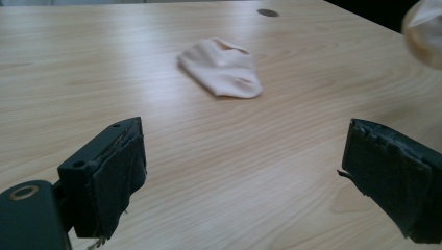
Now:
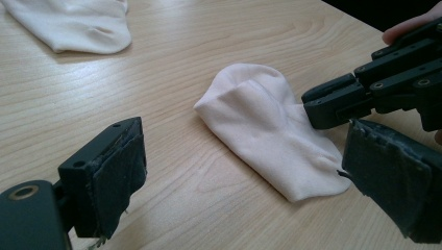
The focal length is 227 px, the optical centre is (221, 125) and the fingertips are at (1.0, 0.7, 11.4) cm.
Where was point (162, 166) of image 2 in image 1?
[300, 190]
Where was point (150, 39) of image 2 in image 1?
[272, 85]
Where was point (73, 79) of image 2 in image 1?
[230, 117]
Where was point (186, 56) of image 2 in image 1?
[302, 101]
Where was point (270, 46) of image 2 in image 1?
[371, 92]
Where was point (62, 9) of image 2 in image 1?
[217, 65]
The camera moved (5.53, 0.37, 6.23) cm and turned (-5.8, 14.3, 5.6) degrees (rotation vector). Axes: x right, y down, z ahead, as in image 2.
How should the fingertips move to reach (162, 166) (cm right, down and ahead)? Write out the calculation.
In image 1: (300, 190)
Lens distortion: small
Without the rotation = (300, 190) rotated by (5.8, -14.3, -5.6) degrees = (244, 158)
Disparity in x = 244 − 162 = 82 px
Pixels from centre = 244 − 221 = 23 px
Depth = (focal length × move right − pixels from centre × move ahead) / disparity = (227 × 5.53 − 23 × 6.23) / 82 = (1255.31 − 143.29) / 82 = 1112.02 / 82 = 13.6 cm
Right of the camera = (x − centre x) × depth / focal length = (162 − 221) × 13.6 / 227 = -3.5 cm
Down from the camera = (y − centre y) × depth / focal length = (166 − 125) × 13.6 / 227 = 2.5 cm
From the fingertips = (right, down, depth) − fingertips = (-3.5, 2.5, 13.6) − (1.0, 0.7, 11.4) = (-4.5, 1.8, 2.2) cm
If I closed now, would that point be between the fingertips? no
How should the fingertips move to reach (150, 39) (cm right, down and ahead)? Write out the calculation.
In image 1: (272, 85)
Lens distortion: small
Without the rotation = (272, 85) rotated by (5.8, -14.3, -5.6) degrees = (210, 60)
Disparity in x = 210 − 150 = 60 px
Pixels from centre = 210 − 221 = -11 px
Depth = (focal length × move right − pixels from centre × move ahead) / disparity = (227 × 5.53 − (-11) × 6.23) / 60 = (1255.31 − (-68.53)) / 60 = 1323.84 / 60 = 22.1 cm
Right of the camera = (x − centre x) × depth / focal length = (150 − 221) × 22.1 / 227 = -6.9 cm
Down from the camera = (y − centre y) × depth / focal length = (39 − 125) × 22.1 / 227 = -8.4 cm
From the fingertips = (right, down, depth) − fingertips = (-6.9, -8.4, 22.1) − (1.0, 0.7, 11.4) = (-7.9, -9.1, 10.7) cm
If I closed now, would that point be between the fingertips? no
